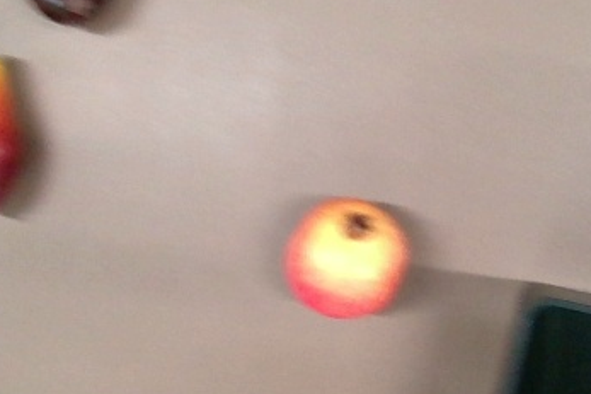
(1) Does the apple at <348, 253> fit in 0.2 metres of space side to side? Yes or no?
Solution: yes
(2) Say the depth of the apple at <348, 253>. Answer in meters.
Solution: About 0.401 metres.
